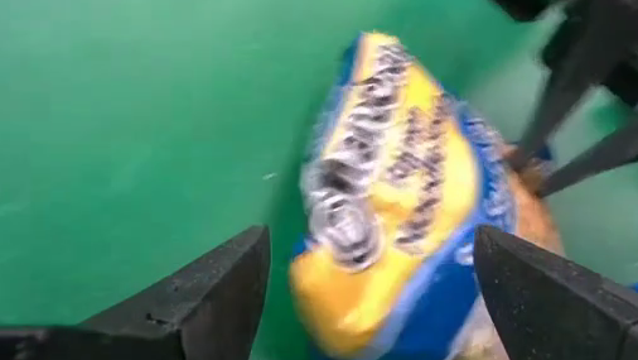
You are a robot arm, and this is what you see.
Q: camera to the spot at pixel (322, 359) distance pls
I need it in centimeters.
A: 11.6cm
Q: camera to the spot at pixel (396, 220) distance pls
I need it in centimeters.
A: 11.7cm
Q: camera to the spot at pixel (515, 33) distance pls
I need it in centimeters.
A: 28.3cm
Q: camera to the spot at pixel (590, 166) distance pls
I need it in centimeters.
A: 17.4cm
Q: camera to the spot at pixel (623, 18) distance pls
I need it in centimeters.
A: 15.5cm
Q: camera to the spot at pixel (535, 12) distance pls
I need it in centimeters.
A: 19.8cm
